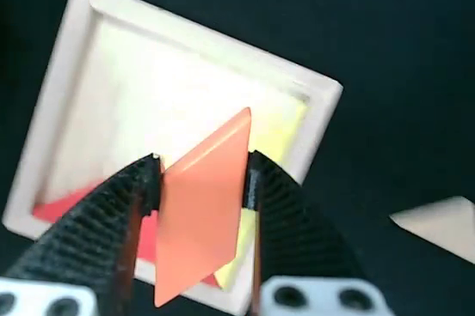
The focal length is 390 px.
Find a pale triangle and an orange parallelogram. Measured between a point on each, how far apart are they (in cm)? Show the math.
Pale triangle: pixel (441, 223), depth ≈ 18.8 cm
Orange parallelogram: pixel (200, 202), depth ≈ 13.8 cm
Difference in the image plane ≈ 11.8 cm
Depth difference = 18.8 - 13.8 = 5.0 cm
Distance = √(difference in the image plane² + depth difference²) = √(11.8² + 5.0²) = 12.8 cm
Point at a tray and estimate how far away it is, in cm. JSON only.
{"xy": [88, 43], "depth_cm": 17.6}
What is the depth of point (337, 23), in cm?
17.4
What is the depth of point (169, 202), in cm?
13.7
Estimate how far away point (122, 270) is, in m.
0.088
